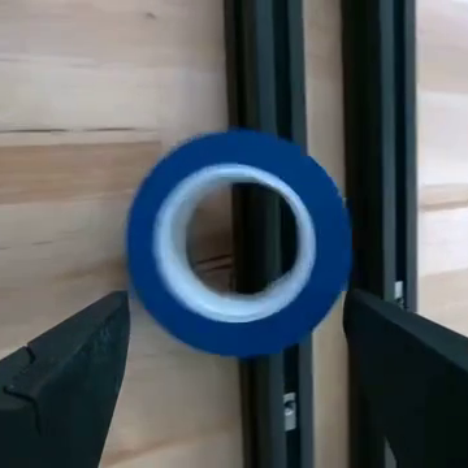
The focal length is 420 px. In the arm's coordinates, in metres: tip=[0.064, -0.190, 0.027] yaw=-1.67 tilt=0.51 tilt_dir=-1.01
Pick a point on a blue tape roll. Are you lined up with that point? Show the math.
Blue tape roll: at (238, 243)
Where the gripper would land: (223, 295)
Gap right in the picture ≈ 0.022 m
Gap up in the picture ≈ 0.011 m
Picture right, in the arm's axes = (cos(yaw), sin(yaw)) = (cos(-1.67), sin(-1.67)) = (-0.099, -0.995)
Picture up, in the arm's axes = (-sin(yaw), cos(yaw)) = (0.995, -0.099)
Move = gap right · picture right + gap up · picture up = 0.022 · (-0.099, -0.995) + 0.011 · (0.995, -0.099) = (0.009, -0.023) m
Target = tip + move = (0.064, -0.190) + (0.009, -0.023) = (0.073, -0.213) m
Distance to move = √(0.009² + (-0.023)²) = 0.025 m
Lined up (within 0.02 m)? 0.025 ≥ 0.02, so no
